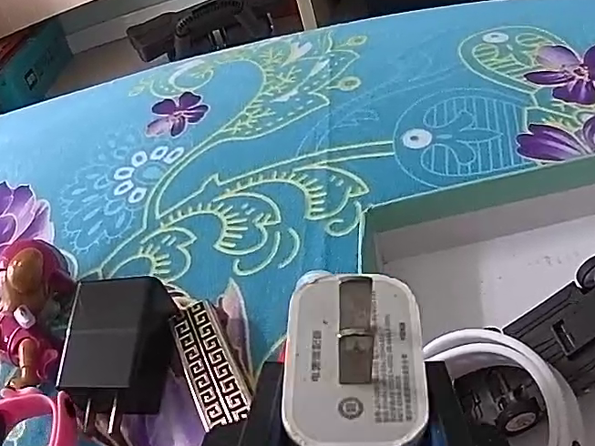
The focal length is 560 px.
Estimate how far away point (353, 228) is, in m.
0.250
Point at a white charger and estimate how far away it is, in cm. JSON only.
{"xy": [357, 408], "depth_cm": 9.9}
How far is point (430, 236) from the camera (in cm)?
22.4
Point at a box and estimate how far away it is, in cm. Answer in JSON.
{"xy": [18, 67], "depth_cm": 136.6}
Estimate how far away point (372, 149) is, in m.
0.281
